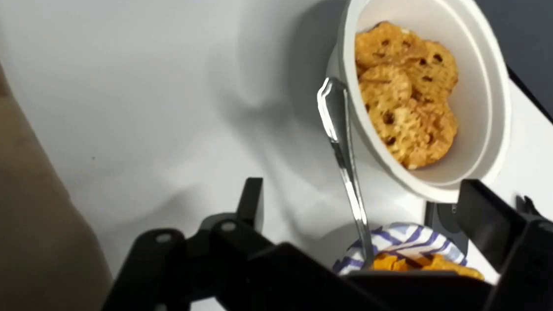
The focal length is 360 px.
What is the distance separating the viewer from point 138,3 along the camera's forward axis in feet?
0.656

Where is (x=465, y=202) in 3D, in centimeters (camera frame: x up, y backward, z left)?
(-2.0, -15.0, -8.0)

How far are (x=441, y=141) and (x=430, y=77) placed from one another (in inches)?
1.77

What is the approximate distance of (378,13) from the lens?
0.249m

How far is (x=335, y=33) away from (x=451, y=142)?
114 mm

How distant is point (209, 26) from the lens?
0.217 metres

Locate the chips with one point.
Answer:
[448,266]

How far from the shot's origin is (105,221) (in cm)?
18.3

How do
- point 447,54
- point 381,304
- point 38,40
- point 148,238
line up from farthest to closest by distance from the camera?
point 447,54 > point 38,40 > point 148,238 > point 381,304

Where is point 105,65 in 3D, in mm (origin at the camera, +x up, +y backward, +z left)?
(46, -190, 88)

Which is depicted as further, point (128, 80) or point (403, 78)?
point (403, 78)

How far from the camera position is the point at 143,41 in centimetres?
20.0

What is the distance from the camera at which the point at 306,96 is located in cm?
24.6

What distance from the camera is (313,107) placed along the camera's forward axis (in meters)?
0.248

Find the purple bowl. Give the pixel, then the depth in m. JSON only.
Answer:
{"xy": [416, 237], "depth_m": 0.227}

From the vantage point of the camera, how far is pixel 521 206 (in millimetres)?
352

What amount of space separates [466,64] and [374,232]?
0.152 metres

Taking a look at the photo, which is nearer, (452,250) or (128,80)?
(128,80)

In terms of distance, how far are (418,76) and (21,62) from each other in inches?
8.95
